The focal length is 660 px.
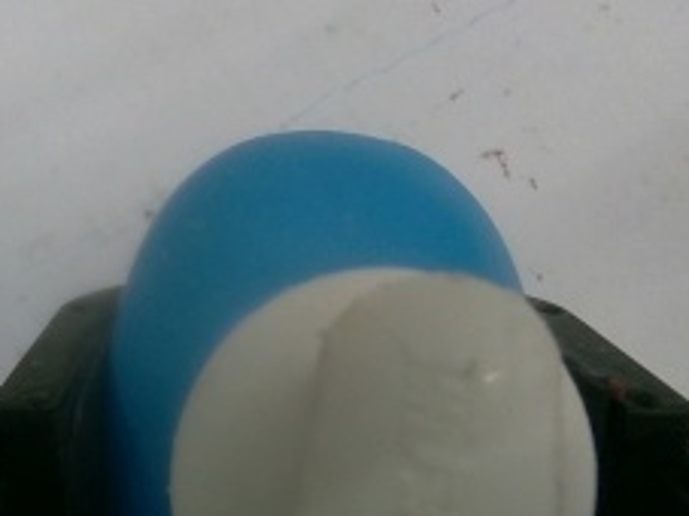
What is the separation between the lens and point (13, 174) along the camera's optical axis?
0.267m

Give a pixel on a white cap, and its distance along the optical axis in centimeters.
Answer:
(390, 453), 5.8 centimeters

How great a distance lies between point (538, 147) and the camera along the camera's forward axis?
1.019 feet

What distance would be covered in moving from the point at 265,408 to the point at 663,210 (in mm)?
300

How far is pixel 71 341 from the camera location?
0.266 feet

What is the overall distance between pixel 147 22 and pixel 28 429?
0.833 feet

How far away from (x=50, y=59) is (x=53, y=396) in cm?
24.9

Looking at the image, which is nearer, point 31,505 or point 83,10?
point 31,505

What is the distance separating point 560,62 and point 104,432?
0.943ft

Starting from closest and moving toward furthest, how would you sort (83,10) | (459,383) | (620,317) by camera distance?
(459,383)
(83,10)
(620,317)

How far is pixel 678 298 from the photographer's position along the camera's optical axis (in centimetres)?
31.8

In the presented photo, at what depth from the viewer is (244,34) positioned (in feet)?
0.950

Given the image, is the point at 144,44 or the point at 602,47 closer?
the point at 144,44

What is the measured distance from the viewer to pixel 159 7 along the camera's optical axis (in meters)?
0.283

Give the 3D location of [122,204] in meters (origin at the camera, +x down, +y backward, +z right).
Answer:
(-0.023, -0.275, -0.096)

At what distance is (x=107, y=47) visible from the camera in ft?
0.913

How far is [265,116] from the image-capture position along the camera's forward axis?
0.947 feet

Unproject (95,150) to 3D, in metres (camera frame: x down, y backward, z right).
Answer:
(-0.047, -0.274, -0.107)
